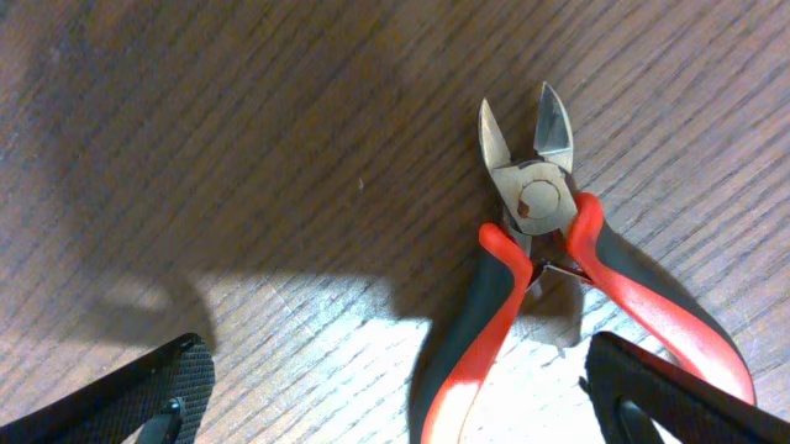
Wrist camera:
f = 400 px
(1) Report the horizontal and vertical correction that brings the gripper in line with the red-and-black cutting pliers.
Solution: right by 3.2 centimeters and up by 3.9 centimeters
